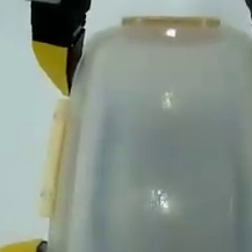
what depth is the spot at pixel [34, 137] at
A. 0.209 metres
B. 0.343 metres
A
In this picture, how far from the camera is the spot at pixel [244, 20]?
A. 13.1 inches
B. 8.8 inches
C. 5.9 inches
B
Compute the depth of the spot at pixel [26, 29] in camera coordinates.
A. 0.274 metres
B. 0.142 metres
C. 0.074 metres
A
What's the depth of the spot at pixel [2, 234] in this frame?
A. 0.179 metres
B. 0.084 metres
A
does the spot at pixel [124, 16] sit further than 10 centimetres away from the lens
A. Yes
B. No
A
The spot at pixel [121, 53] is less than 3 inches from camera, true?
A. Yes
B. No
B
